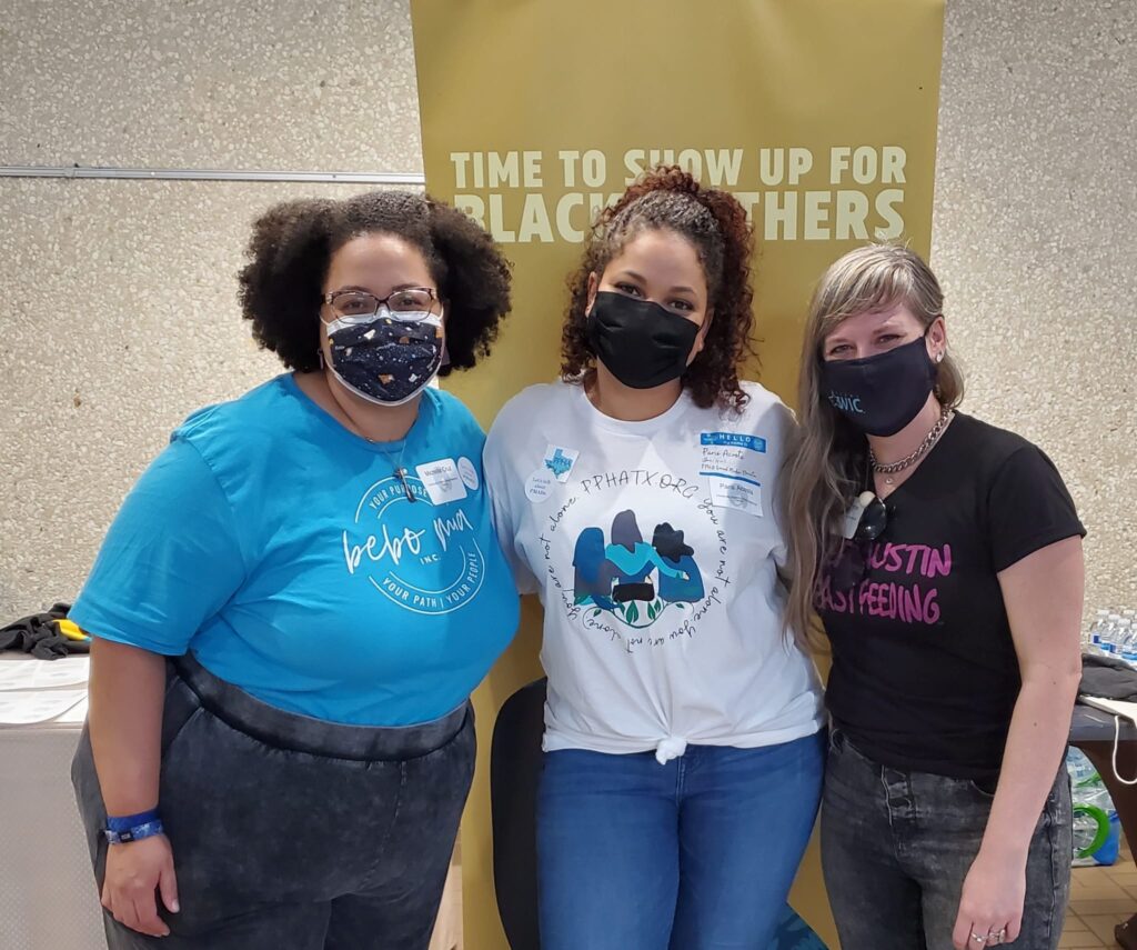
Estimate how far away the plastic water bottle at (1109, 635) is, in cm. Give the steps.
Endpoints: (1110, 613), (1109, 653)
True size ≈ 12.9 cm
Size in the image = sqrt((1110 - 1109)^2 + (653 - 613)^2) = 40 px
Focal length ≈ 820 px
Distance from the camera = focal length * true size / size in the image = 820 * 12.9 / 40 = 264.4 cm
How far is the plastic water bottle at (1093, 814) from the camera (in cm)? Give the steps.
Endpoints: (1077, 748), (1085, 867)
True size ≈ 40.3 cm
Size in the image = sqrt((1085 - 1077)^2 + (867 - 748)^2) = 119 px
Distance from the camera = focal length * true size / size in the image = 820 * 40.3 / 119 = 277.7 cm
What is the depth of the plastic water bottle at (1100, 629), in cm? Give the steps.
Endpoints: (1099, 612), (1099, 652)
True size ≈ 13.5 cm
Size in the image = 652 - 612 = 40 px
Distance from the camera = focal length * true size / size in the image = 820 * 13.5 / 40 = 276.8 cm
